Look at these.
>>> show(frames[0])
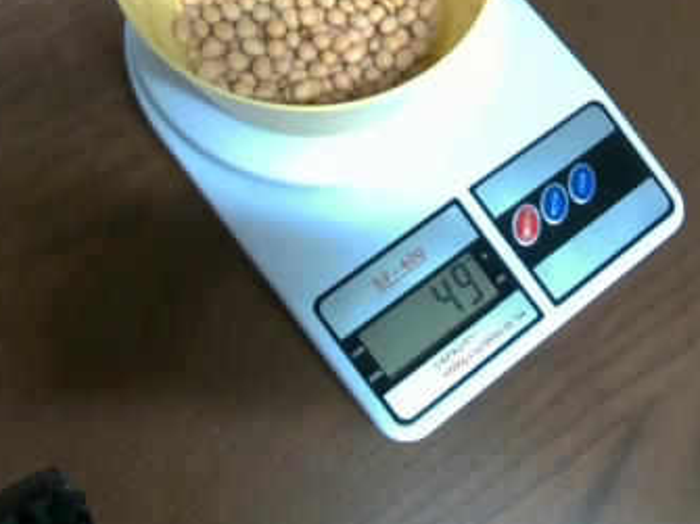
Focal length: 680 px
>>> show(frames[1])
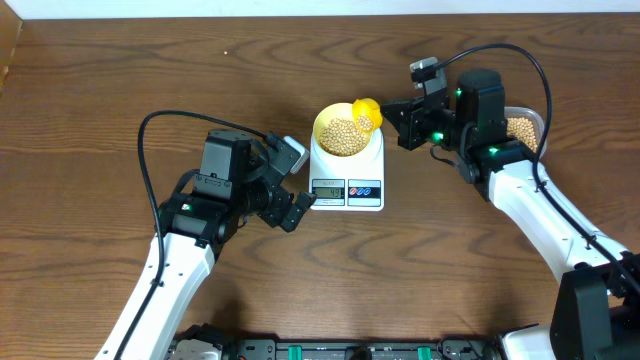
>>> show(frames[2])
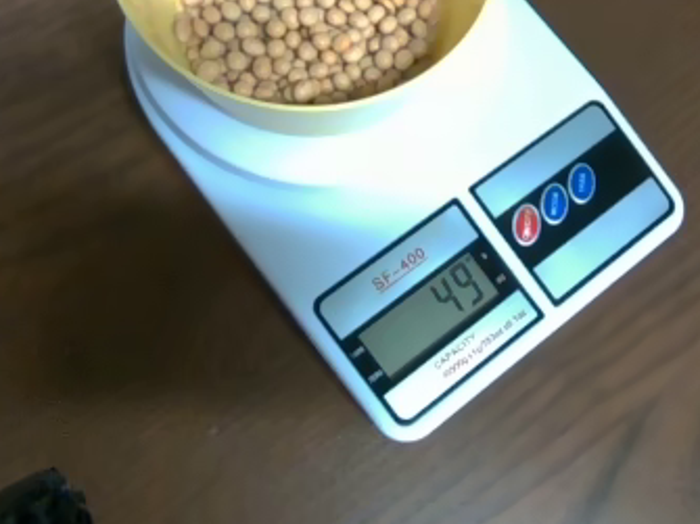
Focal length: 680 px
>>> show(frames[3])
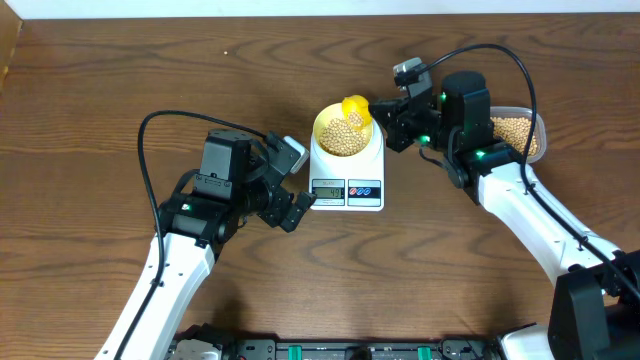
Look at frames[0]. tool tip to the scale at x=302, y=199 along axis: 6.3 in
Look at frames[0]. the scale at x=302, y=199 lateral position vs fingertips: left by 1.5 in
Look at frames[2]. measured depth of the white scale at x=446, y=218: 9.9 in
